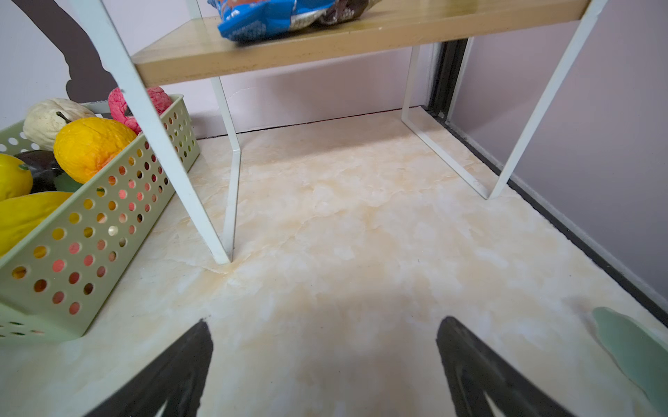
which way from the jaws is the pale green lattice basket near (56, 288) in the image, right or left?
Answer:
Left
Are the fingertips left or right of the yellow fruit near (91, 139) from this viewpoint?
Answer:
Right
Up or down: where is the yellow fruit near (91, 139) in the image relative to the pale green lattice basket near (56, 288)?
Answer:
Up
